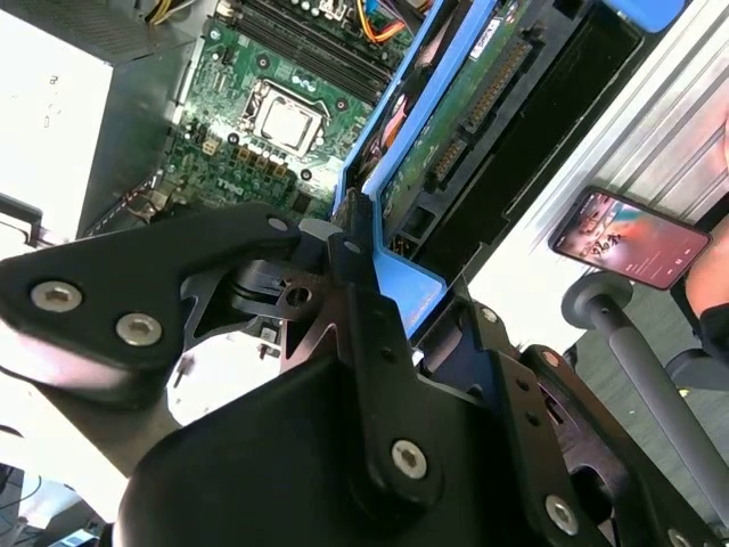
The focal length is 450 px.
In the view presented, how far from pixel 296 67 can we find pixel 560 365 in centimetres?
34.8

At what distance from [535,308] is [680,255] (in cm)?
16.2

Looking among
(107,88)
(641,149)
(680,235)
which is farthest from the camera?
(680,235)

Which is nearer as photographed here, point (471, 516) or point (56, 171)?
point (471, 516)

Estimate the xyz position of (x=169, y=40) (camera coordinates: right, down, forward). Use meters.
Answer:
(-0.150, -0.177, 0.346)

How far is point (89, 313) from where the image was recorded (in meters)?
0.067

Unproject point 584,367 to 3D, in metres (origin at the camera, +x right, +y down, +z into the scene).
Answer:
(0.864, 0.380, 1.748)

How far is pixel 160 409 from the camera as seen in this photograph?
7.1 cm

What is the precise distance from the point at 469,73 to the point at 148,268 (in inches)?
3.89

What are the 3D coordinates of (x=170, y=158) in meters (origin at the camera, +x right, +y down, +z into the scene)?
(-0.185, -0.106, 0.430)

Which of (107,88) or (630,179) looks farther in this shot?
(630,179)

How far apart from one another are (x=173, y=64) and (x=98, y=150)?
11.3cm

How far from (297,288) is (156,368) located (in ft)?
0.157

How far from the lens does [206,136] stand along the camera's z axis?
418 mm

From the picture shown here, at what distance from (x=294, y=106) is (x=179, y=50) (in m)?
0.100

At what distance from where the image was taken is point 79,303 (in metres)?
0.068

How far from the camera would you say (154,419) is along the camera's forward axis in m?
0.069

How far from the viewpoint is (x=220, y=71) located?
0.387 m

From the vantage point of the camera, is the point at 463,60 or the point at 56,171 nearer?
the point at 463,60

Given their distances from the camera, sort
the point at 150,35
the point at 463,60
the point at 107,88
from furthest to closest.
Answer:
1. the point at 150,35
2. the point at 107,88
3. the point at 463,60

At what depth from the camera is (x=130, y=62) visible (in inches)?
10.89

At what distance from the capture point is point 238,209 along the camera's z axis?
0.355ft

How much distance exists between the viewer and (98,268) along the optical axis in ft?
0.245
